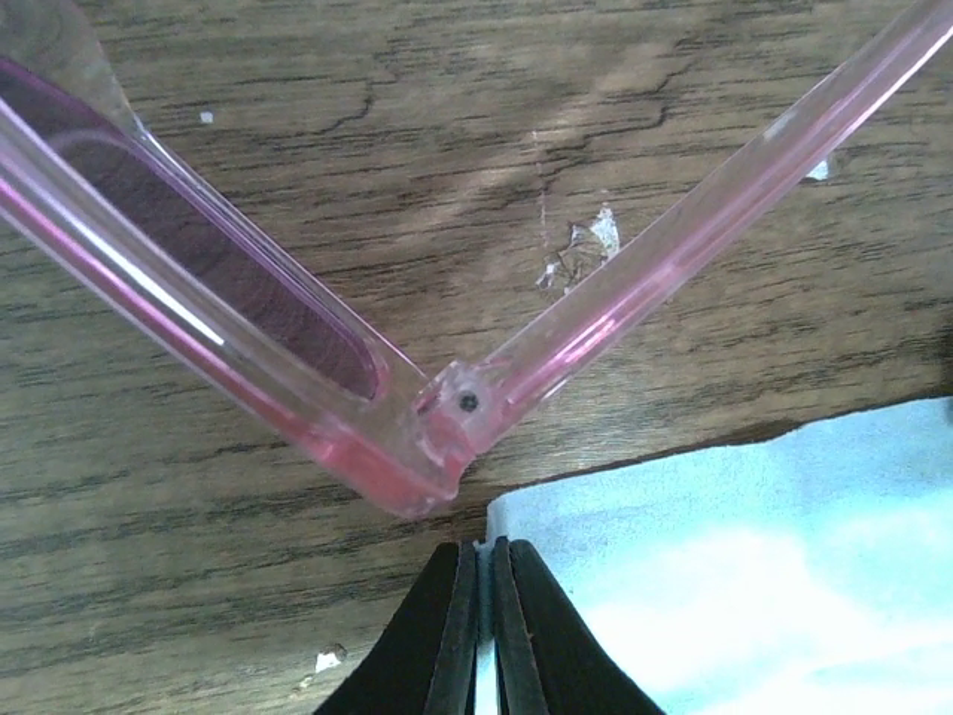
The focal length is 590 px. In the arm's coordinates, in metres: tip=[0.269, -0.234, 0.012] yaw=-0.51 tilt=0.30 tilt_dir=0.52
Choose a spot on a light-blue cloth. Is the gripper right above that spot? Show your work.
Light-blue cloth: pixel (769, 577)
Going straight down, the gripper lands at: (481, 560)
Offset right in the image ≈ 0.054 m
Offset up in the image ≈ -0.008 m
Image right, in the arm's axes = (cos(yaw), sin(yaw)) = (cos(-0.51), sin(-0.51)) = (0.873, -0.488)
Image up, in the arm's axes = (-sin(yaw), cos(yaw)) = (0.488, 0.873)
Move = offset right × image right + offset up × image up = 0.054 × (0.873, -0.488) + (-0.008) × (0.488, 0.873) = (0.043, -0.033) m
Goal = tip + move = (0.269, -0.234) + (0.043, -0.033) = (0.312, -0.267) m
Distance to move = √(0.043² + (-0.033)²) = 0.054 m
Lined up (within 0.02 m)? 0.054 ≥ 0.02, so no
